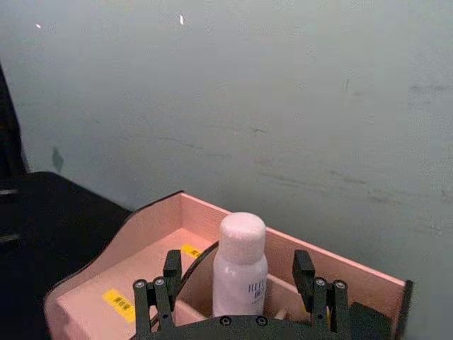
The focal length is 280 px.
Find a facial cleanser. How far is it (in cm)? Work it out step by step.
Position in the image: (239, 273)
Opposite edges: (213, 264), (267, 264)
Apparent size = 267 - 213 = 54 px
Physical size: about 4.3 cm
Depth = focal length * physical size / apparent size = 280 * 4.3 / 54 = 22.3 cm
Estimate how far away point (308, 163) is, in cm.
34.7
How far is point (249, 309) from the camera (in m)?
0.219
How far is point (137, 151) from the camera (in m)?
0.543
